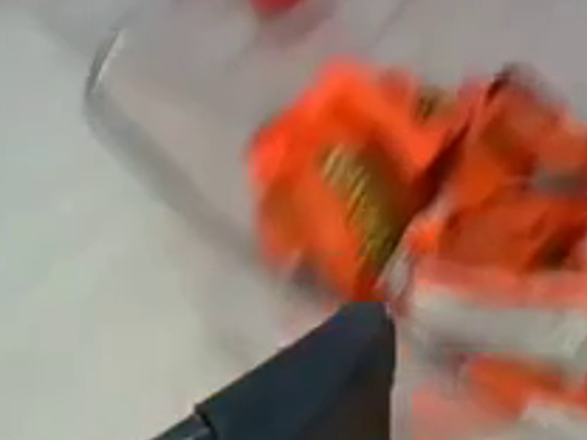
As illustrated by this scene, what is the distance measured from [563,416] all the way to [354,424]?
193mm

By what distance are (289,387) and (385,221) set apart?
0.737 feet

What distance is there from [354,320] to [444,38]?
320 mm

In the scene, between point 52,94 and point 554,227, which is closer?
point 554,227

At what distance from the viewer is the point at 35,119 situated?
0.383 meters

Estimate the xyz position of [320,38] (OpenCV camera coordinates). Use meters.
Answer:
(0.013, -0.080, 0.404)

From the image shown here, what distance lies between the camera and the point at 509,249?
285mm

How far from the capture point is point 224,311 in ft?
1.054

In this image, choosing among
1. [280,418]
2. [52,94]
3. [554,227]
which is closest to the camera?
[280,418]

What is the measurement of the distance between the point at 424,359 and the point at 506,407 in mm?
27

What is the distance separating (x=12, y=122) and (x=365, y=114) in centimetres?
15.2

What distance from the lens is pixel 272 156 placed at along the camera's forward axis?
0.966 ft

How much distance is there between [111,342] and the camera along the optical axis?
1.044 feet

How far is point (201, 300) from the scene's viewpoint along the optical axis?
0.325 metres

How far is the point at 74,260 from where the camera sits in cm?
34.0

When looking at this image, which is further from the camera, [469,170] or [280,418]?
[469,170]

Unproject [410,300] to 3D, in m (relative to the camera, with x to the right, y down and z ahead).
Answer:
(0.037, 0.025, 0.287)

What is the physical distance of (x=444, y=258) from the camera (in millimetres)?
285

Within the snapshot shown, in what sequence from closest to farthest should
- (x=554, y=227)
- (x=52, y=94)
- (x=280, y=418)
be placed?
1. (x=280, y=418)
2. (x=554, y=227)
3. (x=52, y=94)

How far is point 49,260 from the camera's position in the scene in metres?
0.340

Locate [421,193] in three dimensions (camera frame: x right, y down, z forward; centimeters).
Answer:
(4.4, -0.9, 31.0)

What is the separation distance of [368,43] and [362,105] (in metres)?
0.099
